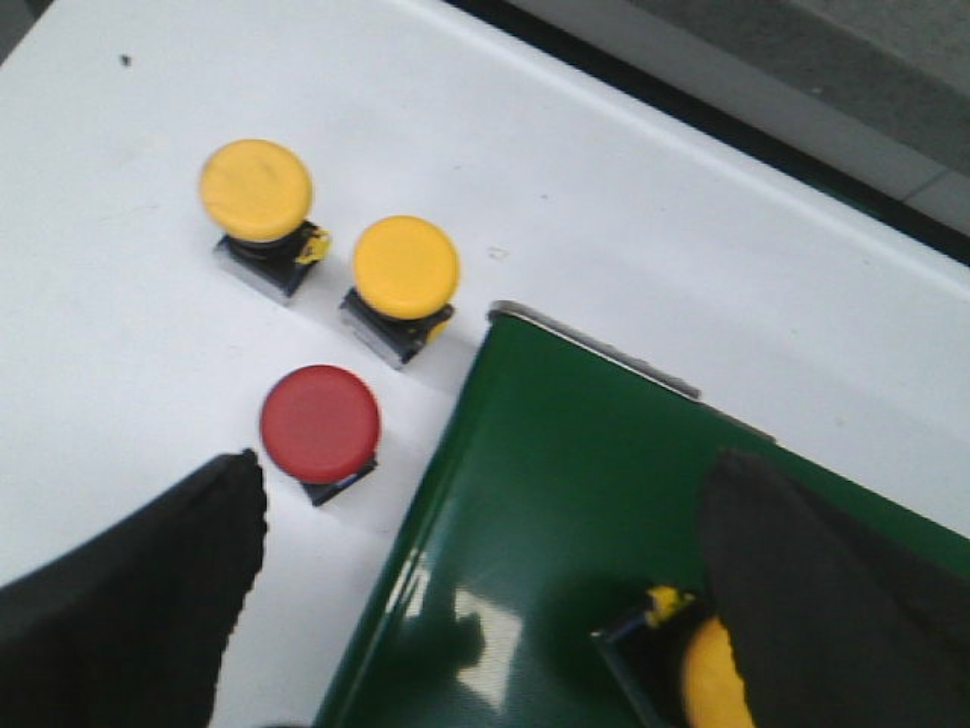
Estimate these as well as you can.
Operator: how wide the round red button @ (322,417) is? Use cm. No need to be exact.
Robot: 4
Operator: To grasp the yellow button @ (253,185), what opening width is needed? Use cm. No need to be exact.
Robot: 4
